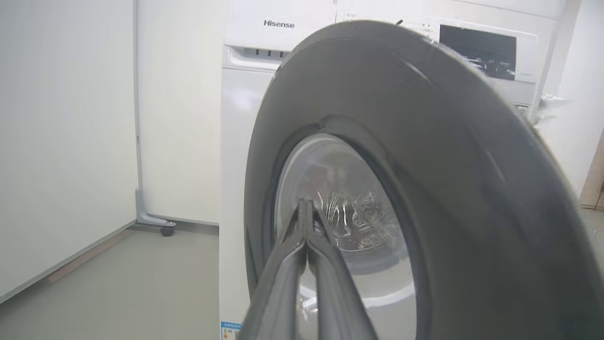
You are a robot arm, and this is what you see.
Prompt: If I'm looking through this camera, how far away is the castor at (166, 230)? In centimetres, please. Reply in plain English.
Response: Seen from the camera, the castor at (166, 230) lies at a depth of 108.3 centimetres.

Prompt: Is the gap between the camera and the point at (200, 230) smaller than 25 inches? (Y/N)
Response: N

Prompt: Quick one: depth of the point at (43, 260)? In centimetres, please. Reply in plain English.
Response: The camera is separated from the point at (43, 260) by 69.0 centimetres.

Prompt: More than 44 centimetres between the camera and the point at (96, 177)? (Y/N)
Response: Y

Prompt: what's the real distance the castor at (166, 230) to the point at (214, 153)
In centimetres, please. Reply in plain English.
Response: The real-world distance between the castor at (166, 230) and the point at (214, 153) is approximately 44.6 centimetres.

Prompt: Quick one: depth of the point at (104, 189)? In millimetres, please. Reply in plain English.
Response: In this image, the depth of the point at (104, 189) is roughly 896 millimetres.

